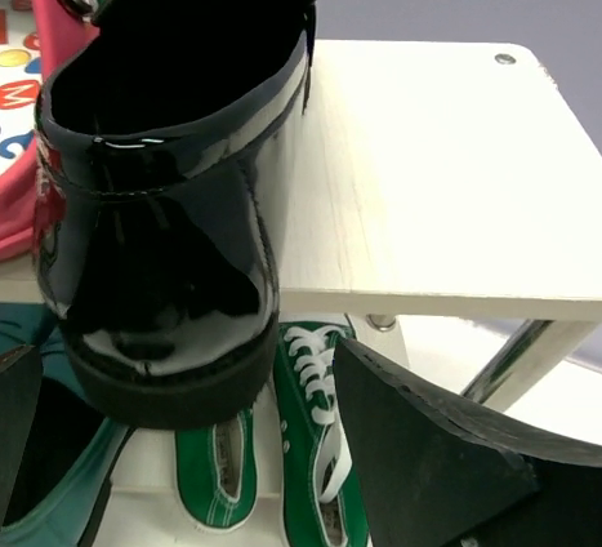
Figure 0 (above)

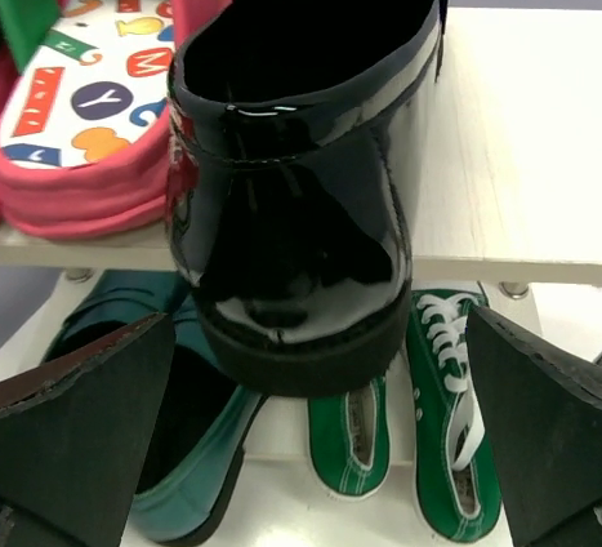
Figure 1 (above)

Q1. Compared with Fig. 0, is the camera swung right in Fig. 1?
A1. no

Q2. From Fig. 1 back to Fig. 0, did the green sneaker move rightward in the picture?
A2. no

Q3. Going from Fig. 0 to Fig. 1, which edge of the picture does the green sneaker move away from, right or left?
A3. left

